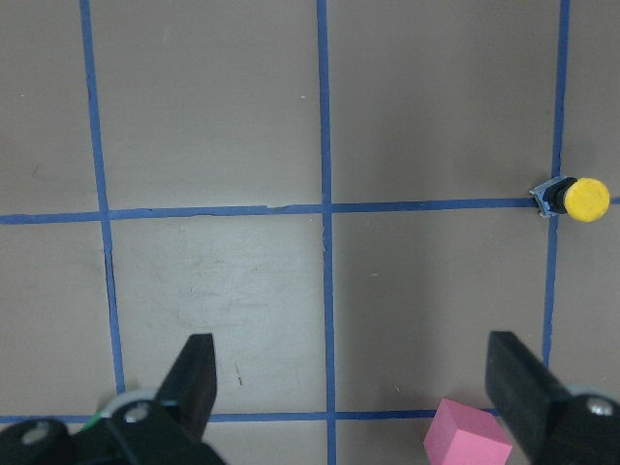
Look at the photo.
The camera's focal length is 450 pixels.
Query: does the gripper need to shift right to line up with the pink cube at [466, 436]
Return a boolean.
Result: true
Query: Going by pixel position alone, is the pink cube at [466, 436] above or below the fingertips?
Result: below
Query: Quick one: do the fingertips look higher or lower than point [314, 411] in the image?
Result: higher
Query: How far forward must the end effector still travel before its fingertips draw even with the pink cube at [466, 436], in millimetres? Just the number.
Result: 258
